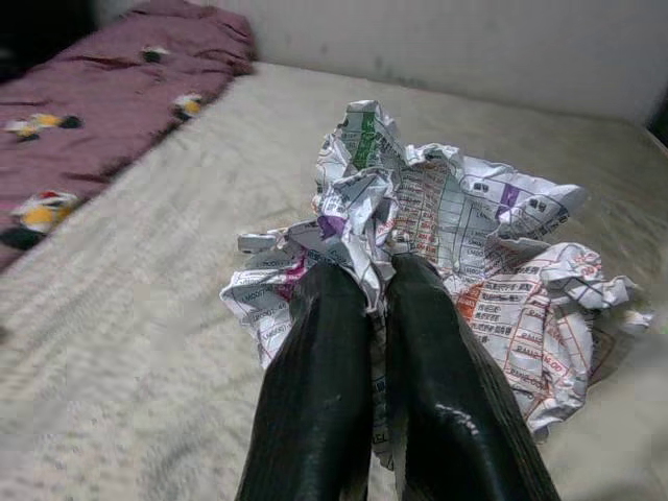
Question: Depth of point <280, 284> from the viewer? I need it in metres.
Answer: approximately 0.107m

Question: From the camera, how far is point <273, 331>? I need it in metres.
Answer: approximately 0.105m

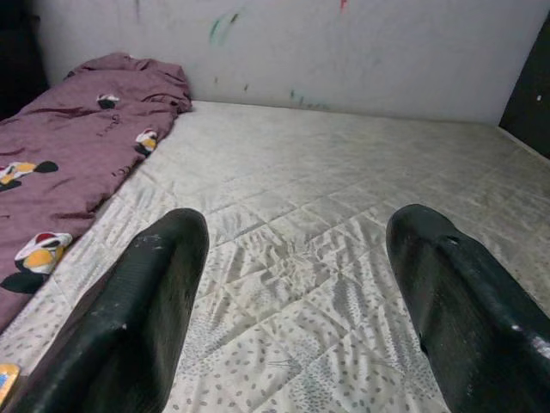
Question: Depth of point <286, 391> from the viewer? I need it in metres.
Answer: approximately 0.444m

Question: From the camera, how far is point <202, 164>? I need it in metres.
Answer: approximately 0.928m

